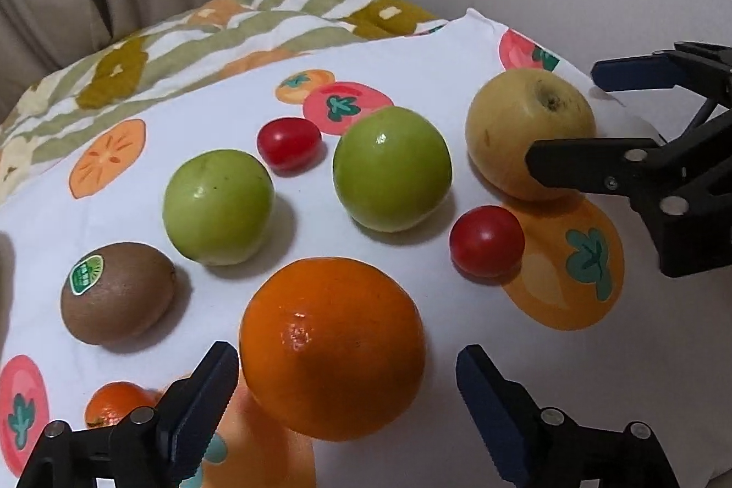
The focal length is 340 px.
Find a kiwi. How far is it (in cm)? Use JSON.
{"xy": [117, 293], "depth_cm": 11.8}
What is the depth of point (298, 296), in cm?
9.4
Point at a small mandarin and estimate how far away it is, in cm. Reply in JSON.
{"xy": [112, 406], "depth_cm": 9.9}
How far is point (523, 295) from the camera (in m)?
0.141
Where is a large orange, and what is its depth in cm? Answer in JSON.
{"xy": [332, 348], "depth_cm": 8.7}
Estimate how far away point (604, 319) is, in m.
0.130
